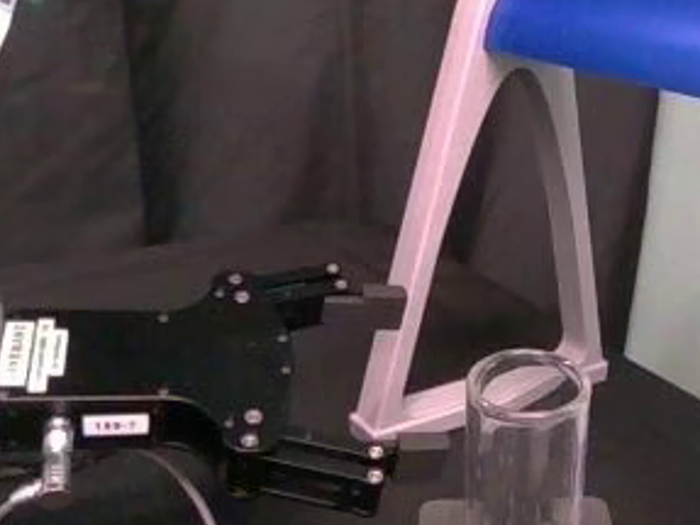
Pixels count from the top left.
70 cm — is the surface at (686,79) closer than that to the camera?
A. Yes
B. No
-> A
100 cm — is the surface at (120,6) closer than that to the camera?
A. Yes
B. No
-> A
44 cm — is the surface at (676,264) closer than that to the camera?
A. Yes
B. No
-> B
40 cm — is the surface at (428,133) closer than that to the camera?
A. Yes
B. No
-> B
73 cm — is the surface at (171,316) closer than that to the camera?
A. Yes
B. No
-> A
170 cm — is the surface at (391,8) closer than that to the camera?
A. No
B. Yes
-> B
